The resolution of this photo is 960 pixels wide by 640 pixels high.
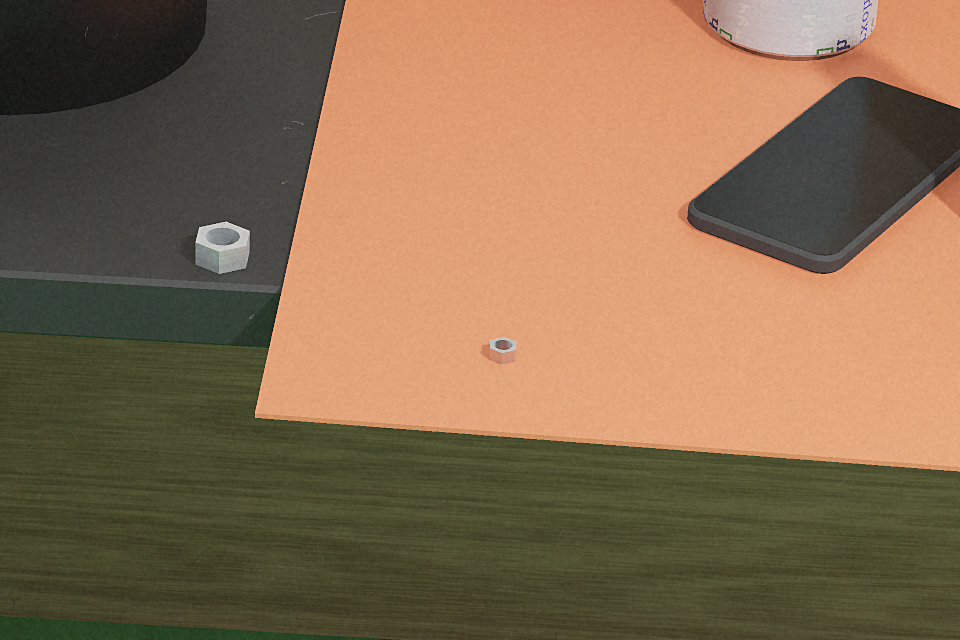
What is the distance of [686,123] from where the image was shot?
149.6cm

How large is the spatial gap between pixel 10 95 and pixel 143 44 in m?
0.06

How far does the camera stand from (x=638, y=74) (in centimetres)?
152.9

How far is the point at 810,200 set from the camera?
143.1 centimetres

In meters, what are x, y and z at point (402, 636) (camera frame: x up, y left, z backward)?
(-0.201, 0.049, -2.329)

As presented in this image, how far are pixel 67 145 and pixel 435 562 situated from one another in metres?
0.87

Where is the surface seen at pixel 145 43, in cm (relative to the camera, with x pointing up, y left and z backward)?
(11.3, 13.6, -149.3)

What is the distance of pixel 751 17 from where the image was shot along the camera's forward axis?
153.5cm

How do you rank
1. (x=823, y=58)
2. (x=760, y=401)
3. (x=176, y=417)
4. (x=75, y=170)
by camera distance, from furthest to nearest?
1. (x=176, y=417)
2. (x=823, y=58)
3. (x=75, y=170)
4. (x=760, y=401)

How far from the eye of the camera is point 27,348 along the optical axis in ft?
7.29

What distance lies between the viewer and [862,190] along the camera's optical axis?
1.44m

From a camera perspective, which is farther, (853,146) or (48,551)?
(48,551)

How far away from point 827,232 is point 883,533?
0.88 metres

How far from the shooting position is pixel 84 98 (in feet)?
4.88

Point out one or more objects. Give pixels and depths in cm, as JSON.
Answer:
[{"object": "phone", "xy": [834, 176], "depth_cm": 144.8}]

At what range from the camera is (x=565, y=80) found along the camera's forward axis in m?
1.52

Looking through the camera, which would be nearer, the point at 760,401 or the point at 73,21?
the point at 760,401
